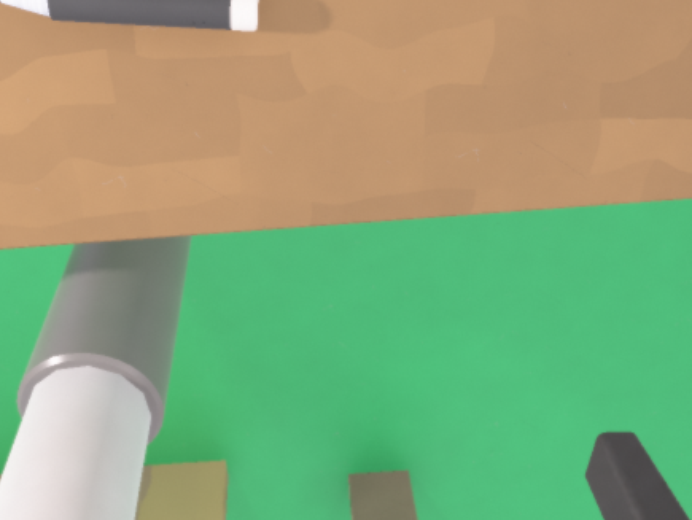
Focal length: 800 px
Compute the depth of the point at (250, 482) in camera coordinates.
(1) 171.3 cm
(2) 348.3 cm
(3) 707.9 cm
(1) 171.3 cm
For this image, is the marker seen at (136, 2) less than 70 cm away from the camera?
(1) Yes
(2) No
(1) Yes
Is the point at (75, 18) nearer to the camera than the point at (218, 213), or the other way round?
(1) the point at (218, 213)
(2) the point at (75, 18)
(2) the point at (75, 18)
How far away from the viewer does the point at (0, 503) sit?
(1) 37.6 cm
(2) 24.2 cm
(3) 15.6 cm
(1) 37.6 cm
